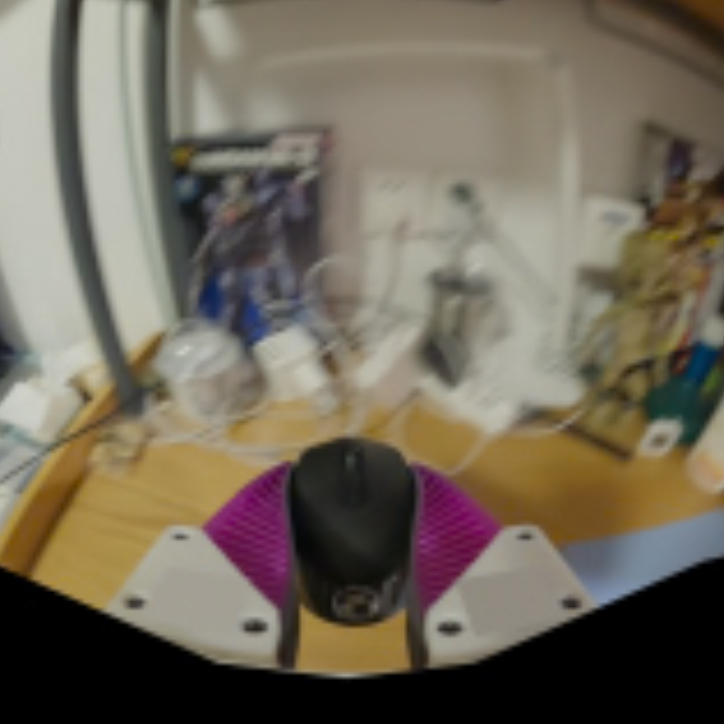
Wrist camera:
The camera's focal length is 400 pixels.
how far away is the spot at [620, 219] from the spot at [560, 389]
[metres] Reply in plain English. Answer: In the real scene, the spot at [560, 389] and the spot at [620, 219] are separated by 0.233 metres, point to point.
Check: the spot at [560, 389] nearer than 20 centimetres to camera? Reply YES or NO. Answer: NO
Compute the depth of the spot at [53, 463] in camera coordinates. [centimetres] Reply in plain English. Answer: The estimated depth of the spot at [53, 463] from the camera is 32.7 centimetres.
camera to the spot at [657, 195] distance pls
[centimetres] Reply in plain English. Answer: From the lens, the spot at [657, 195] is about 36.8 centimetres away.
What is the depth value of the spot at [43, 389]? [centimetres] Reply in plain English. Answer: From the lens, the spot at [43, 389] is about 51.6 centimetres away.
